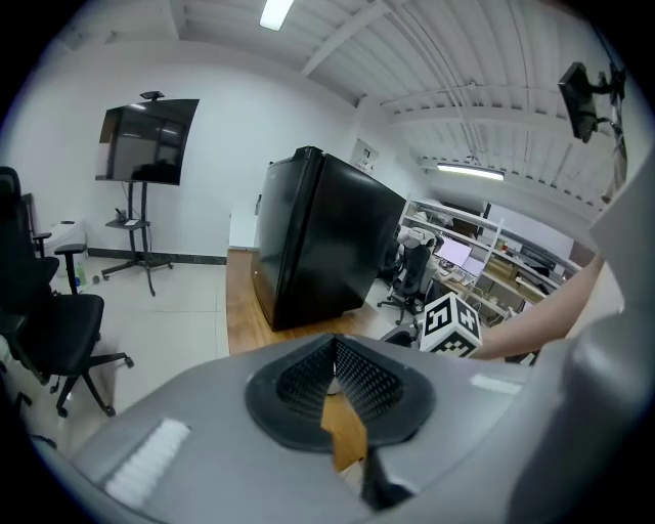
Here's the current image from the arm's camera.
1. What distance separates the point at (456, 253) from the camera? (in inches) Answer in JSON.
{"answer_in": 82.8}
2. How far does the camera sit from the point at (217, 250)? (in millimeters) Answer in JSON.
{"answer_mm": 1741}
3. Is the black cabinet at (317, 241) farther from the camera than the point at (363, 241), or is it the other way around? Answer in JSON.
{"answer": "point at (363, 241)"}
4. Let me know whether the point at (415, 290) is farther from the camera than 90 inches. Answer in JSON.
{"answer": false}
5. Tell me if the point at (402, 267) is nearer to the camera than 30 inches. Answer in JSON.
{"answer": false}
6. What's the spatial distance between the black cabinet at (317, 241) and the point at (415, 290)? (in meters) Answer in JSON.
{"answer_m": 1.764}
